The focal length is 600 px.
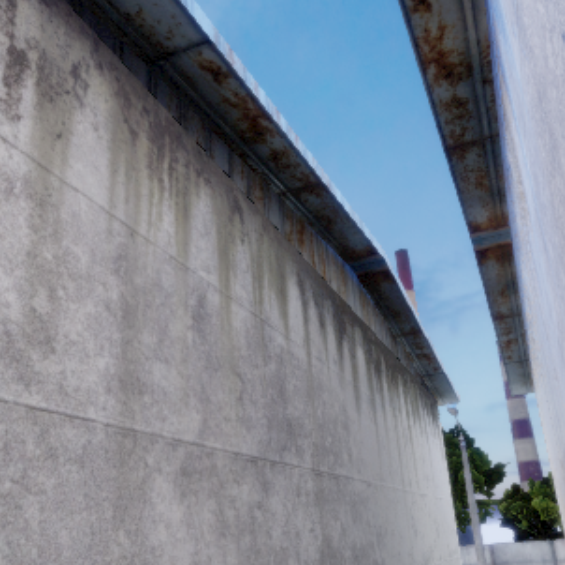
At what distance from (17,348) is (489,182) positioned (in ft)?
20.3

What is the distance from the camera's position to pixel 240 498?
15.9ft

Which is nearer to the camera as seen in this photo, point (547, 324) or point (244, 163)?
point (547, 324)

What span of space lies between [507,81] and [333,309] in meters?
5.08

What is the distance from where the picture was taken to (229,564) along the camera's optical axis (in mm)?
4462

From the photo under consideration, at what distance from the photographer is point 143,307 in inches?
163

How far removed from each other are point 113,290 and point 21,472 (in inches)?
51.8

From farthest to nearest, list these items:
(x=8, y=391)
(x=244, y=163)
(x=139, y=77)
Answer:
(x=244, y=163) > (x=139, y=77) > (x=8, y=391)

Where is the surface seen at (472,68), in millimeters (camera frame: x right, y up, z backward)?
(1683, 1873, -5310)

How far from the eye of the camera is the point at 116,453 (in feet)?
11.7

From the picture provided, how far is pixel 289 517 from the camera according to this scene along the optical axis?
5.66 meters

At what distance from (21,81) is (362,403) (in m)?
6.85

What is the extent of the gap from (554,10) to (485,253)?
8.50 m

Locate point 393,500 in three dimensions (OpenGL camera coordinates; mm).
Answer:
(1846, -3614, -9671)

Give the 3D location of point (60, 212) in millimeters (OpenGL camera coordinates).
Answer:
(-1290, 399, -3561)

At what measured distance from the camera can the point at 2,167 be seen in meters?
3.21

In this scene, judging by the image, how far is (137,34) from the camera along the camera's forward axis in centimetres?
458

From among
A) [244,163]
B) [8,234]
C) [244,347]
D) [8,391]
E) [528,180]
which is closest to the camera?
[8,391]

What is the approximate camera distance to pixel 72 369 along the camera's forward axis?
3.36 meters

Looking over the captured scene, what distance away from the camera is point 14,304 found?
3.07 metres

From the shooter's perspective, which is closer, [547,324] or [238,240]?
[547,324]

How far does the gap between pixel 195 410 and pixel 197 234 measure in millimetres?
1507

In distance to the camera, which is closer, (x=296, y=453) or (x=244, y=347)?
(x=244, y=347)
